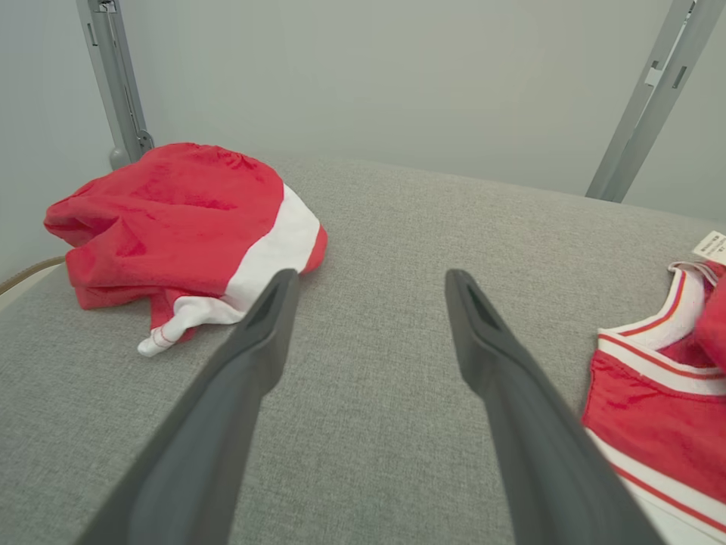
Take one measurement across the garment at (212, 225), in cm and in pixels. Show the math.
Physical span ≈ 17.7 cm
Edge pixels: (77, 295), (287, 188)
Apparent span = √((287 - 77)² + (295 - 188)²) = 236 px
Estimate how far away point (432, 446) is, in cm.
18.1
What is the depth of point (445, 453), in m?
0.18
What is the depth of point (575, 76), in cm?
61.2
